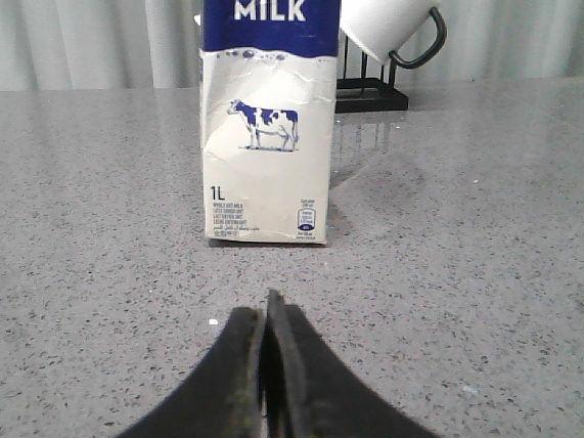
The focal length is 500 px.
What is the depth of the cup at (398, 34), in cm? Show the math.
Real size ~ 10.5 cm
Edge pixels: (346, 34), (446, 34)
Apparent size = 446 - 346 = 100 px
Depth = focal length * real size / apparent size = 500 * 10.5 / 100 = 52.5 cm
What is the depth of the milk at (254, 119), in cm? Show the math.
Real size ~ 7.1 cm
Edge pixels: (201, 118), (332, 122)
Apparent size = sqrt((332 - 201)**2 + (122 - 118)**2) = 131 px
Depth = focal length * real size / apparent size = 500 * 7.1 / 131 = 27.1 cm
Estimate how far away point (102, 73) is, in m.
0.731
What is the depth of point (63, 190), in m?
0.394
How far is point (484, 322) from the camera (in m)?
0.236
